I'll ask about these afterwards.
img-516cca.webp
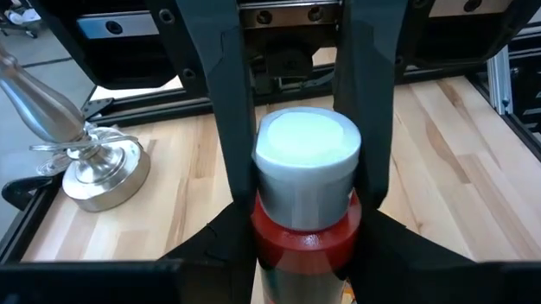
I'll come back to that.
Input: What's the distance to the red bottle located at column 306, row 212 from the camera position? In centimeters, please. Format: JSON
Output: {"result_cm": 6.7}
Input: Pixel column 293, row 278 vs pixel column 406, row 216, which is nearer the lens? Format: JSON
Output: {"result": "pixel column 293, row 278"}
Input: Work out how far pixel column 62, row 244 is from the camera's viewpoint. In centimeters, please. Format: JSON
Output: {"result_cm": 39.7}
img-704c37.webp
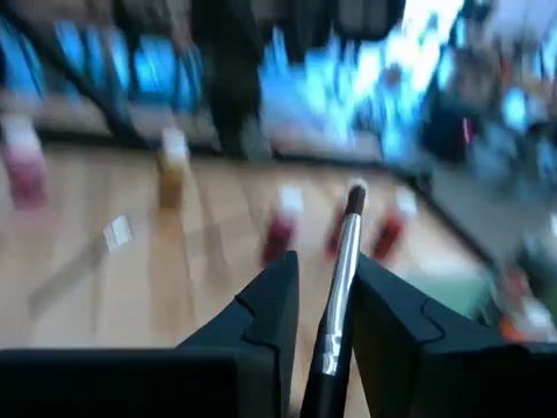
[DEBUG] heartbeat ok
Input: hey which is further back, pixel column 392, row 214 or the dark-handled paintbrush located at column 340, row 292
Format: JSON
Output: {"result": "pixel column 392, row 214"}
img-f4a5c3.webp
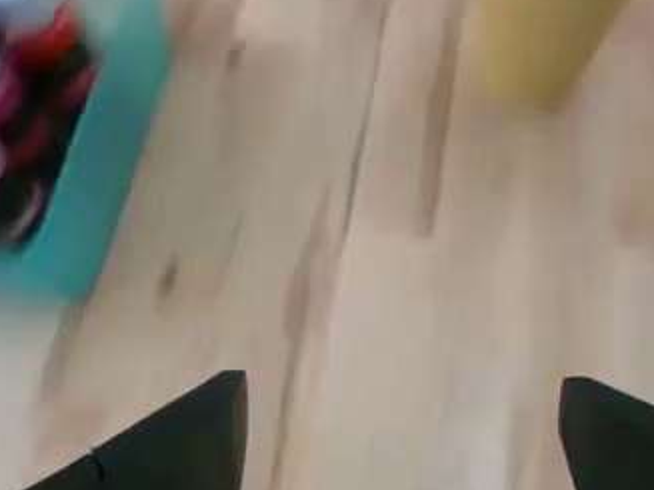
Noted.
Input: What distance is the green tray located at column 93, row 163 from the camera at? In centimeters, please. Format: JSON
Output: {"result_cm": 30.4}
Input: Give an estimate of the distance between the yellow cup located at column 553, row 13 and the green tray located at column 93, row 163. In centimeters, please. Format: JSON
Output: {"result_cm": 21.6}
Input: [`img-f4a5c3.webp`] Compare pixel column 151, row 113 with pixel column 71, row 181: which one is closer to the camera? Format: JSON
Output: {"result": "pixel column 71, row 181"}
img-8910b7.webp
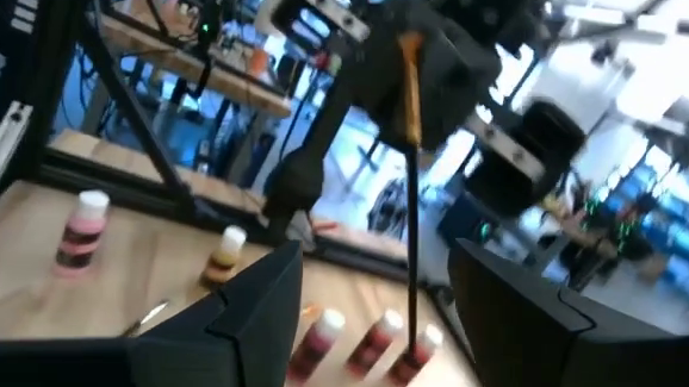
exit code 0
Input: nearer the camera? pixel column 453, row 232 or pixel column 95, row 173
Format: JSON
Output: {"result": "pixel column 95, row 173"}
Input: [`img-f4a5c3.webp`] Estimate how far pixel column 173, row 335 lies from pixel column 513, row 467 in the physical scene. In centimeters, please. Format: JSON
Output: {"result_cm": 16.9}
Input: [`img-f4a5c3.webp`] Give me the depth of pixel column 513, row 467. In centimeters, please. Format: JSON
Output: {"result_cm": 27.5}
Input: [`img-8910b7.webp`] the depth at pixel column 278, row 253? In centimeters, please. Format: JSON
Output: {"result_cm": 9.5}
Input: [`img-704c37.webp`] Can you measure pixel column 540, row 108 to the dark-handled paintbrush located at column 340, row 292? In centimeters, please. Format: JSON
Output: {"result_cm": 372.7}
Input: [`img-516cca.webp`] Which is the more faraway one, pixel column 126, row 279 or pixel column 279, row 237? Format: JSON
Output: {"result": "pixel column 279, row 237"}
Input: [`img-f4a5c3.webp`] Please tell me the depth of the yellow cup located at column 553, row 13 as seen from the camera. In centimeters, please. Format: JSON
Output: {"result_cm": 28.3}
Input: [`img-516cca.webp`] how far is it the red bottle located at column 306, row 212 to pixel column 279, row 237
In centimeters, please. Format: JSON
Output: {"result_cm": 1.1}
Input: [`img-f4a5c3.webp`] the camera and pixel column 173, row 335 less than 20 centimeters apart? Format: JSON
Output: {"result": false}
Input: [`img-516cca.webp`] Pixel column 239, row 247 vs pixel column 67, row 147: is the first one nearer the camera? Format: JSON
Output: {"result": true}
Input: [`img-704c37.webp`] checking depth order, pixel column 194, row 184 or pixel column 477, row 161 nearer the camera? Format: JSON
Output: {"result": "pixel column 194, row 184"}
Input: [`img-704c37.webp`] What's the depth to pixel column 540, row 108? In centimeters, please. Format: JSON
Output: {"result_cm": 300.5}
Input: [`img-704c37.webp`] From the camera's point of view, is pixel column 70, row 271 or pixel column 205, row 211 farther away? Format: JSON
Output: {"result": "pixel column 205, row 211"}
